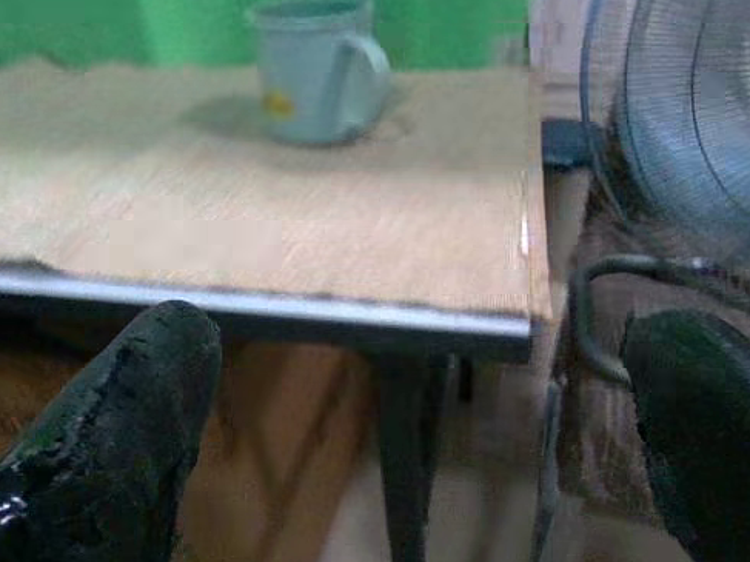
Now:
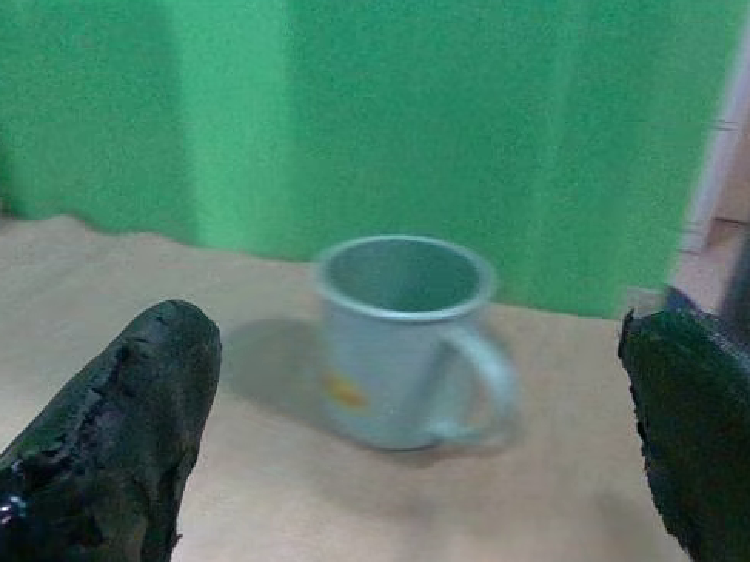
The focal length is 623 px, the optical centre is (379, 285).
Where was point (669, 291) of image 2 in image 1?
[528, 33]
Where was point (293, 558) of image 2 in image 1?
[254, 195]
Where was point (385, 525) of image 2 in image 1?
[317, 177]
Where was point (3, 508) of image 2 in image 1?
on the gripper
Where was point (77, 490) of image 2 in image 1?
on the gripper
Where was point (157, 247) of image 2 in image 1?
[120, 70]
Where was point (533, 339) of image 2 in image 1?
[429, 86]
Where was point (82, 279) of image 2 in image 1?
[63, 94]
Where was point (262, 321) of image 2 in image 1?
[215, 99]
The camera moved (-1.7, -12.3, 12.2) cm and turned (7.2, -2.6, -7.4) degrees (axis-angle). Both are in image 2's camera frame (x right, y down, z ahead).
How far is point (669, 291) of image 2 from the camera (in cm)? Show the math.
Match in image 1: (528, 33)
Lens distortion: small
With the camera's turn undone = (528, 33) rotated by (-7.2, 2.6, 7.4) degrees = (577, 139)
Shift in y = 139 - 291 = -152 px
Pixels from centre = 139 - 285 = -146 px
Depth = (focal length * move down - pixels from centre * move ahead) / shift = (623 * (-12.3) - (-146) * 12.2) / (-152) = (-7662.9 - (-1781.2)) / (-152) = -5881.7 / (-152) = 38.7 cm
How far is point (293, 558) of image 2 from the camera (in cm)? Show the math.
Match in image 1: (254, 195)
Lens distortion: small
With the camera's turn undone = (254, 195) rotated by (-7.2, 2.6, 7.4) degrees = (292, 261)
Shift in y = 261 - 558 = -297 px
Pixels from centre = 261 - 285 = -24 px
Depth = (focal length * move down - pixels from centre * move ahead) / shift = (623 * (-12.3) - (-24) * 12.2) / (-297) = (-7662.9 - (-292.8)) / (-297) = -7370.1 / (-297) = 24.8 cm
